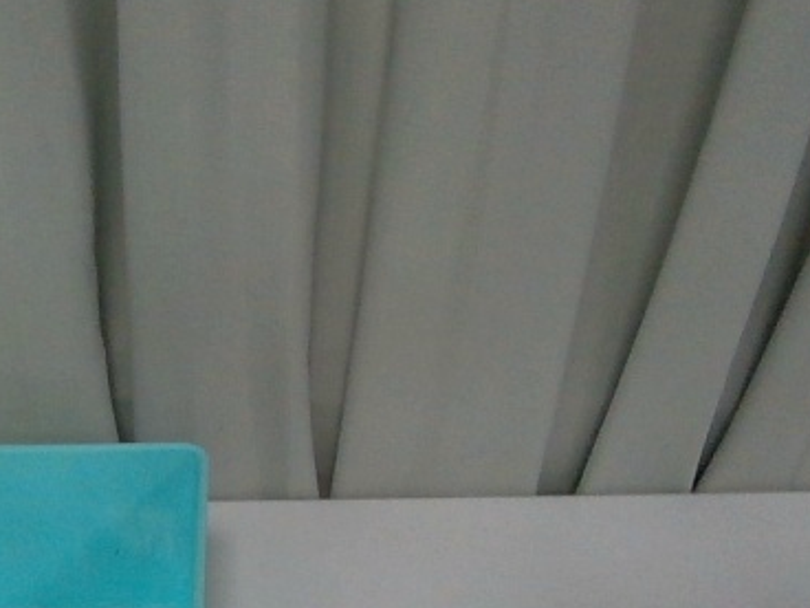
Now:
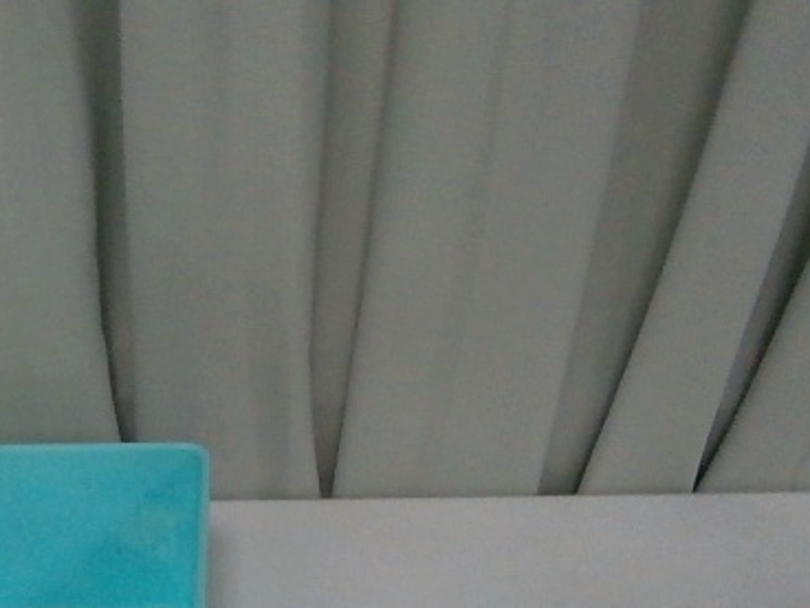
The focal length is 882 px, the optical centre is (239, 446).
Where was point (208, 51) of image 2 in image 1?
[205, 51]
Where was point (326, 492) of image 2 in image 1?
[325, 492]
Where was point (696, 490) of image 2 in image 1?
[695, 489]
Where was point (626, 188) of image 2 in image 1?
[623, 187]
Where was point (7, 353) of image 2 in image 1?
[5, 354]
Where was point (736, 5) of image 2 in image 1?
[733, 4]
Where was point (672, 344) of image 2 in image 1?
[670, 344]
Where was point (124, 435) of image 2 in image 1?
[122, 435]
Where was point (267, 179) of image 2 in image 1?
[264, 179]
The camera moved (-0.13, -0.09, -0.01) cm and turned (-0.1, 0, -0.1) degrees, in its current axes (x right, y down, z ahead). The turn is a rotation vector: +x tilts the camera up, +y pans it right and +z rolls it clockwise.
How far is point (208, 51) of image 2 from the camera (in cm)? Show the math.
Match in image 1: (205, 51)
Lens distortion: small
With the camera's turn undone = (205, 51) rotated by (0.1, 0, 0.1) degrees = (206, 49)
Parallax in x = 206 - 208 = -2 px, too small to triangulate
Estimated depth ≈ 41.0 cm
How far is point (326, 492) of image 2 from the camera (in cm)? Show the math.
Match in image 1: (325, 492)
Lens distortion: small
With the camera's turn undone = (325, 492) rotated by (0.1, 0, 0.1) degrees = (325, 491)
Parallax in x = 325 - 326 = -1 px, too small to triangulate
Estimated depth ≈ 58.5 cm
